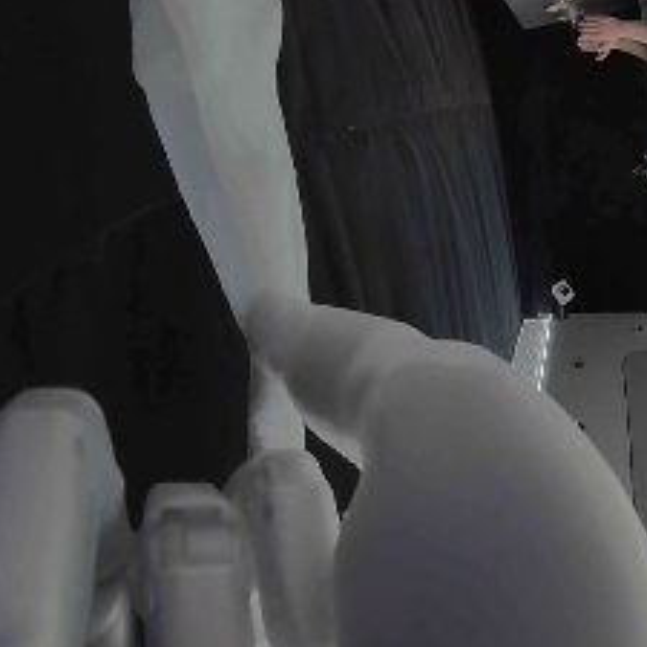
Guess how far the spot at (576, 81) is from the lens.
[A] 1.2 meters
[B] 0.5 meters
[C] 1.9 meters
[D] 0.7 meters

C

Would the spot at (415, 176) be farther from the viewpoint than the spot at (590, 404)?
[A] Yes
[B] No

B

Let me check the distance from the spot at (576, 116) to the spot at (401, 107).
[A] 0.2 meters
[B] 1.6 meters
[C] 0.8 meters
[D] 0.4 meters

B

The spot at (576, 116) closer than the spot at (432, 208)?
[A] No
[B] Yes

A

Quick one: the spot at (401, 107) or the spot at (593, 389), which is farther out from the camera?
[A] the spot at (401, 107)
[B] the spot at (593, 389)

B

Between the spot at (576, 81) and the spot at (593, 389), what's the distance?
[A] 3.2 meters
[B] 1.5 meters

B

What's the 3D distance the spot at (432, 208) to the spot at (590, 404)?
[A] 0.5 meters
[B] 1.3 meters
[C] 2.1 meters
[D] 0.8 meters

B

